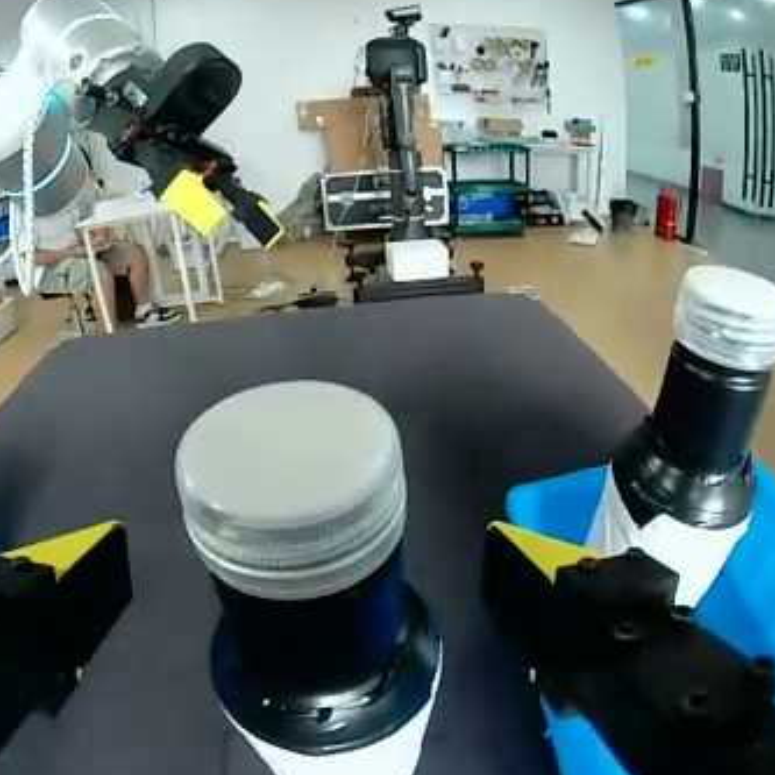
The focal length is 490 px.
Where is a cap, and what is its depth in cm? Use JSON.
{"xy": [289, 466], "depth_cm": 7.6}
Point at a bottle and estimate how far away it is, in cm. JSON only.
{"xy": [683, 485], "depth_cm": 12.5}
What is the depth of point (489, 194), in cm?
372.4
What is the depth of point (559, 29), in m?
3.359
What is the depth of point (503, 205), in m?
3.784
